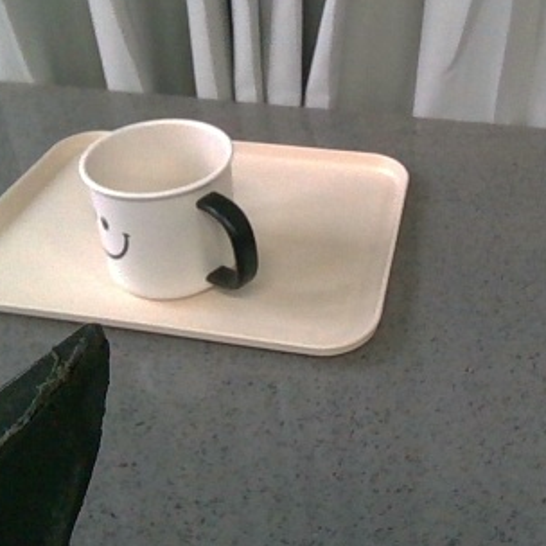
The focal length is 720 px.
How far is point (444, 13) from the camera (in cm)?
61.0
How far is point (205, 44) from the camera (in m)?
0.690
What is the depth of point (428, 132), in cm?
67.0
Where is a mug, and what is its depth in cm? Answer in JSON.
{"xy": [176, 237], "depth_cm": 42.9}
